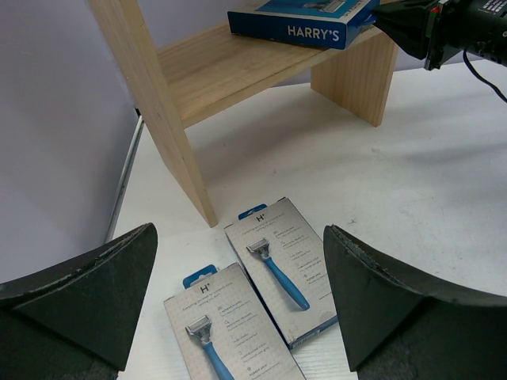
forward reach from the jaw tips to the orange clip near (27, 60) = Not found.
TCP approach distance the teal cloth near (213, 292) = Not in view.
